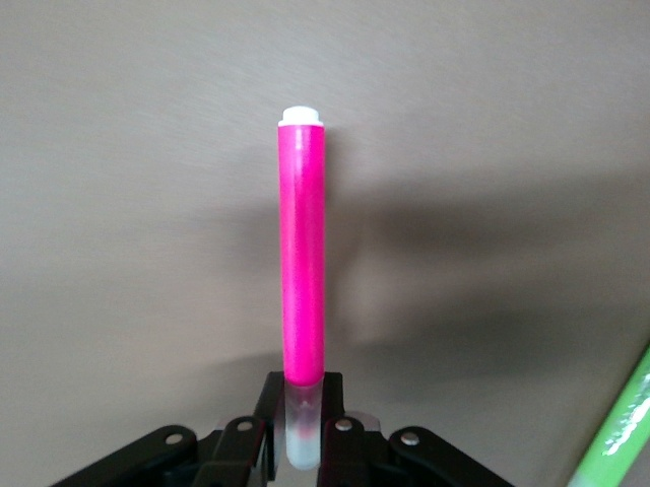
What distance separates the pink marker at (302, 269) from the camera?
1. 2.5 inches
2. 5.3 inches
2. 5.3 inches
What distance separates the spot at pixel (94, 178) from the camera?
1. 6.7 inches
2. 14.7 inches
1. 6.7 inches
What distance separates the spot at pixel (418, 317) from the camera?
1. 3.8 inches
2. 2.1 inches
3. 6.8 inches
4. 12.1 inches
3. 6.8 inches
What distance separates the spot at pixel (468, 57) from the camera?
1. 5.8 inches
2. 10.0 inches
1. 5.8 inches
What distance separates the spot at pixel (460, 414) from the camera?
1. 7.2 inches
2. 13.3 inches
1. 7.2 inches
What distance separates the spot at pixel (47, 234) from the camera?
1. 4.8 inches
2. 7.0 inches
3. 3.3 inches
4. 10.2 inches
2. 7.0 inches
